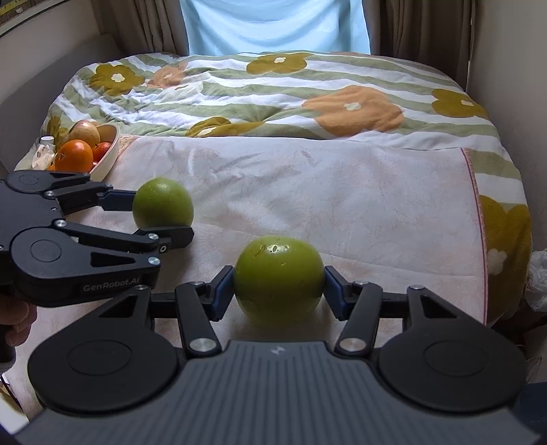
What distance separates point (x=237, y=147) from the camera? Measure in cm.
29.0
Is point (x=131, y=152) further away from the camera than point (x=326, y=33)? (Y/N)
N.
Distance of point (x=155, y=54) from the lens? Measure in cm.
126.1
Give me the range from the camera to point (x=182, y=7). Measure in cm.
116.7
